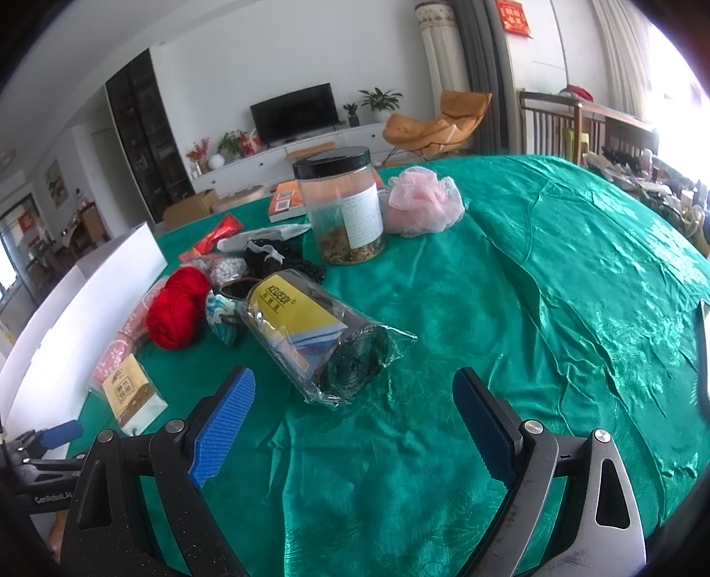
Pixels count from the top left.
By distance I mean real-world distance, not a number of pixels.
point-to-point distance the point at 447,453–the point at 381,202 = 11 inches
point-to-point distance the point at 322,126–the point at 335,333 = 119 inches
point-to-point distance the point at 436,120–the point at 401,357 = 81 inches
